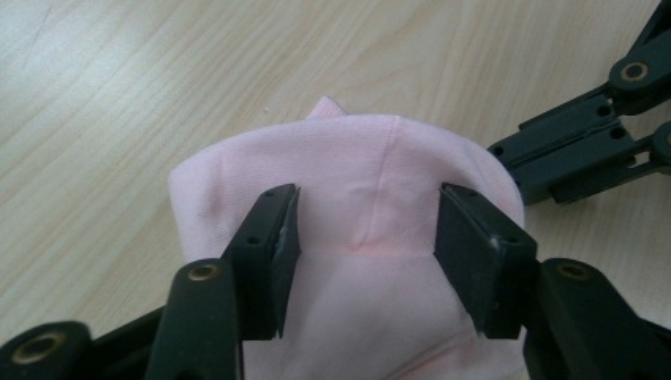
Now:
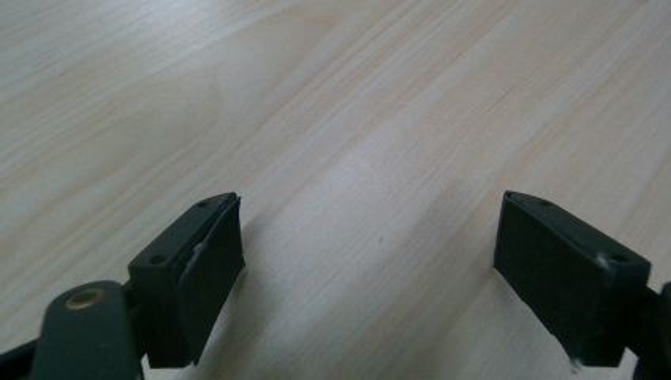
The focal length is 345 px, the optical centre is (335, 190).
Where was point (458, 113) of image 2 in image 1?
out of view
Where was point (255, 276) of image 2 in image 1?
moved
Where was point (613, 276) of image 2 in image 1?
on the gripper
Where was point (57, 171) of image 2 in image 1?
out of view
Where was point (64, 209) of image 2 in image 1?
out of view
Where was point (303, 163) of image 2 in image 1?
out of view
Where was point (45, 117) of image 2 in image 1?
out of view
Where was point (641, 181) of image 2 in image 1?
out of view
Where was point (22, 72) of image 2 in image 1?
out of view
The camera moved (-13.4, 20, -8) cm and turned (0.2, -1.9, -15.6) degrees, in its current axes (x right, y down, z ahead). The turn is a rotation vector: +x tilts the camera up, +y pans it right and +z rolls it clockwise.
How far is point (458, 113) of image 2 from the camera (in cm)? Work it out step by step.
Match in image 1: out of view, so can't triangulate
Depth by eye ≈ 13.4 cm
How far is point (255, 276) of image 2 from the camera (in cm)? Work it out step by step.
Match in image 1: it moved, so can't triangulate
Depth by eye ≈ 10.8 cm
